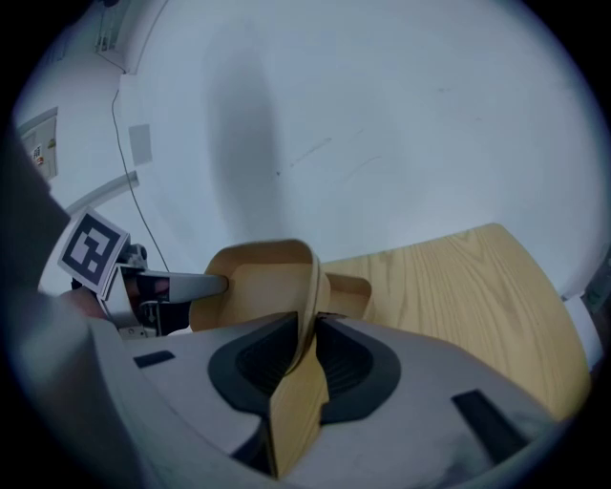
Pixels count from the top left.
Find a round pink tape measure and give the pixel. no round pink tape measure visible
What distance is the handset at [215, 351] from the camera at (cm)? no handset in view
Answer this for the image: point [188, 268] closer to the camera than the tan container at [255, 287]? no
